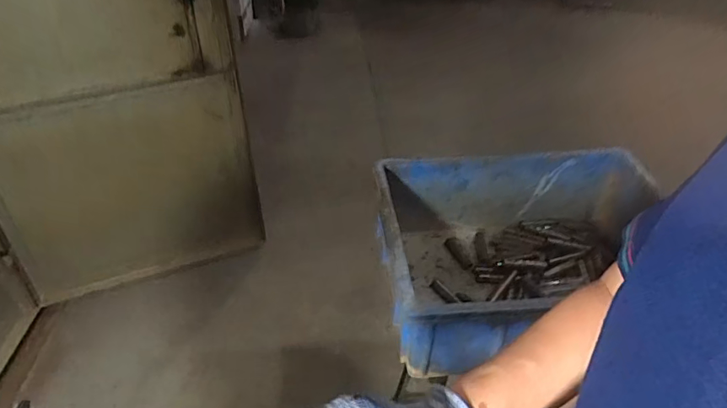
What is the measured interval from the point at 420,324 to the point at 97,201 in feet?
5.053

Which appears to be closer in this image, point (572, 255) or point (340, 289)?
point (572, 255)

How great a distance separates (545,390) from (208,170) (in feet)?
5.658

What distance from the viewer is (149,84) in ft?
4.878

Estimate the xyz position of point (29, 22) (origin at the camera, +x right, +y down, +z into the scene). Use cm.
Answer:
(-86.5, -47.2, 128.1)

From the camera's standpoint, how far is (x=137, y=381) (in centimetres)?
150.2

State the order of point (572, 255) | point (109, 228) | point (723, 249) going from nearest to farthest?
point (723, 249)
point (572, 255)
point (109, 228)

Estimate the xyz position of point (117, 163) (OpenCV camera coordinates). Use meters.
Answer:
(-0.854, -0.142, 1.715)

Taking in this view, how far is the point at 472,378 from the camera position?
1.233 ft

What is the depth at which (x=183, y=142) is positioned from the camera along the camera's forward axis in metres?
1.761

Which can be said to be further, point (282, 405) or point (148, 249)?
point (148, 249)

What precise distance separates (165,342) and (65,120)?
2.515 feet

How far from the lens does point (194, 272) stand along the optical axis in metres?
1.927

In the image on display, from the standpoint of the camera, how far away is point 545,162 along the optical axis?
0.929 m

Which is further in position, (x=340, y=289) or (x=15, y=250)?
(x=340, y=289)

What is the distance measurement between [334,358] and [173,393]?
0.499 meters

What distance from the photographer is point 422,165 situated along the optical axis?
35.42 inches

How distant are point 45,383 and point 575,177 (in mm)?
1537

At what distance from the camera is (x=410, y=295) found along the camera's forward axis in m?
0.633

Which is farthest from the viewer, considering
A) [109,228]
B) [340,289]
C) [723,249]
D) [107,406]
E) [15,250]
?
[340,289]

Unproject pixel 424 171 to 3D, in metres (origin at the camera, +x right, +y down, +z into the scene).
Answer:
(0.112, -0.060, 0.906)

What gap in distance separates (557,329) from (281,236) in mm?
1896

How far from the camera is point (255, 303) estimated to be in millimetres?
1652
